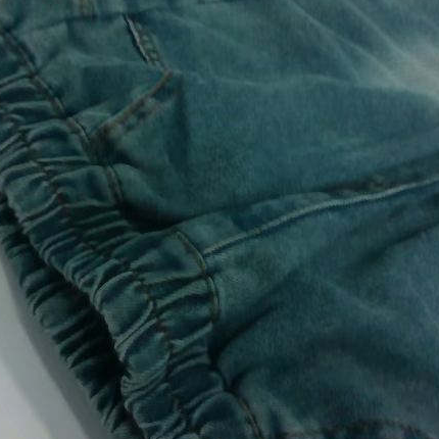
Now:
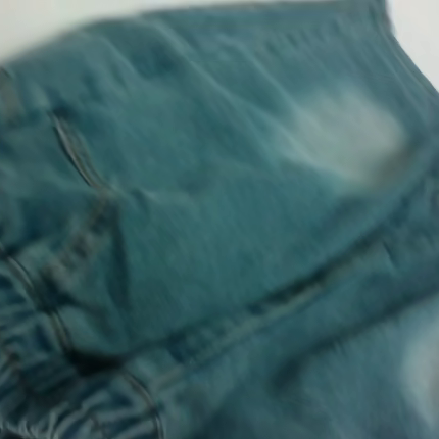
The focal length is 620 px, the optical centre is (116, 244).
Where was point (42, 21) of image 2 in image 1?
out of view
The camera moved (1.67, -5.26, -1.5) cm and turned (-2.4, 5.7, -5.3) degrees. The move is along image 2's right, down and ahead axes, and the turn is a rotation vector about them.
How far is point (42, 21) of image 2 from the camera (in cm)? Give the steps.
Same point in image 1: out of view, so can't triangulate
Depth ≈ 35.2 cm
